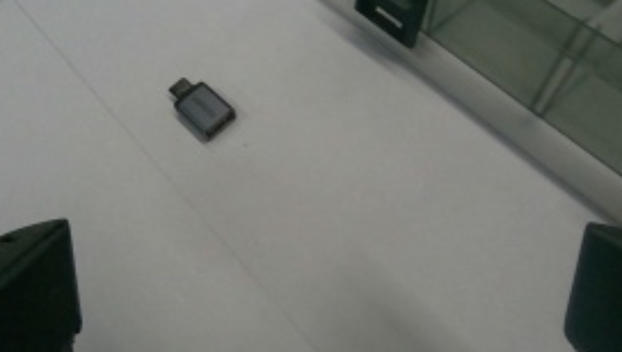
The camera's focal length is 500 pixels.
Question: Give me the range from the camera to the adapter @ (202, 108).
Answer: The camera is 6.9in from the adapter @ (202, 108).

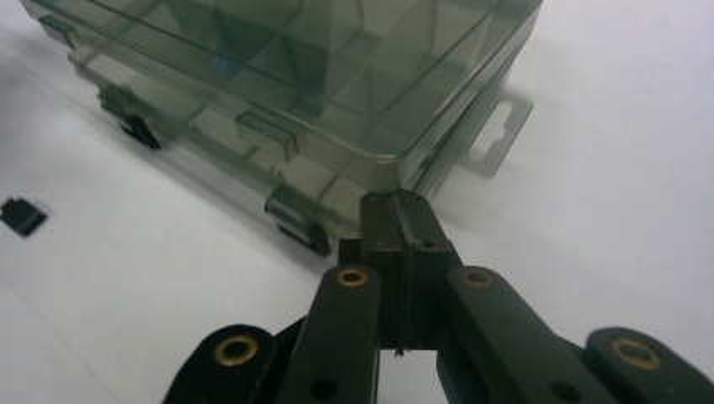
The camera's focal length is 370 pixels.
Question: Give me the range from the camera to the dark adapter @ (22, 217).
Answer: The camera is 7.4in from the dark adapter @ (22, 217).

